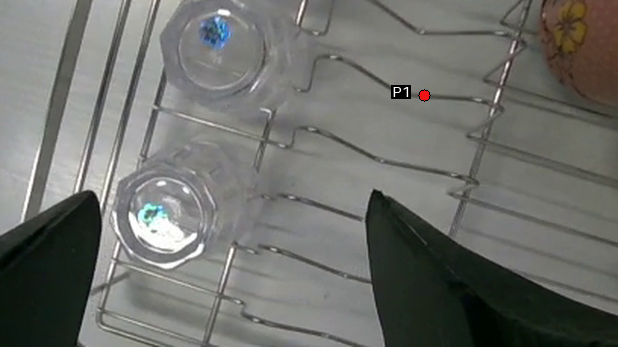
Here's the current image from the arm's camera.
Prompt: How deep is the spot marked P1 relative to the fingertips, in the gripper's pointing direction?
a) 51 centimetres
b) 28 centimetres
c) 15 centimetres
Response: c) 15 centimetres

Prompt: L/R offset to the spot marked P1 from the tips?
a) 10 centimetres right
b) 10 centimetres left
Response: a) 10 centimetres right

